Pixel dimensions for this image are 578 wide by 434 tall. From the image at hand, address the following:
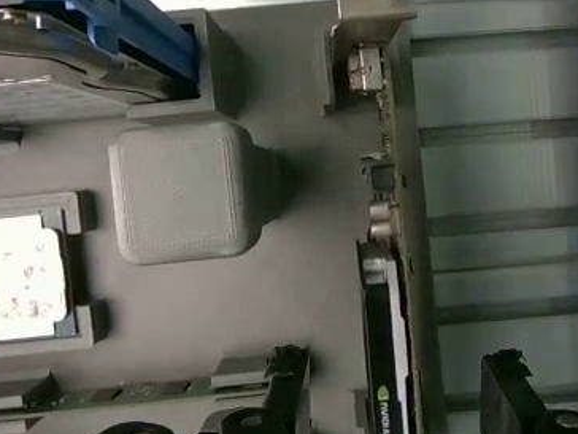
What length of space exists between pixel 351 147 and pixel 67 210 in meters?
0.121

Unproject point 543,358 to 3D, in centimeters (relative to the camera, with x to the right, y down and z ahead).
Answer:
(11.4, 6.3, 27.1)

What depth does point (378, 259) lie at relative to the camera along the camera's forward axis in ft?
0.656

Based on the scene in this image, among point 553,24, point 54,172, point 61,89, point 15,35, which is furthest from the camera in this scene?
point 54,172

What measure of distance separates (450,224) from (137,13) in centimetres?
16.1

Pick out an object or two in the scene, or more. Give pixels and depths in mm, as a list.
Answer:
- silvery bracket (367,58): 185 mm
- gpu (389,333): 196 mm

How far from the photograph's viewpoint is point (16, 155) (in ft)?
0.920

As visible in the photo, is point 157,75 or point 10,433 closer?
point 157,75

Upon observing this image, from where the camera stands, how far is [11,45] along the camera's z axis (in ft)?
0.451

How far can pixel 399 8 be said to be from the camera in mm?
146

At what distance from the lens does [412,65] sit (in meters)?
0.267

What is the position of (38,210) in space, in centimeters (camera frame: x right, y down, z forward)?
(-10.1, -0.3, 26.8)

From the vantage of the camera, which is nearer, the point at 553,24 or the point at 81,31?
the point at 81,31

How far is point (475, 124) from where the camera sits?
26.6 cm

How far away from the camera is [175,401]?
25.7cm

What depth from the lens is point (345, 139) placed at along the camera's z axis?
10.57 inches

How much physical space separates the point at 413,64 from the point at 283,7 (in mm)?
62

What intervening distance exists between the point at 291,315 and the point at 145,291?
6.4 cm
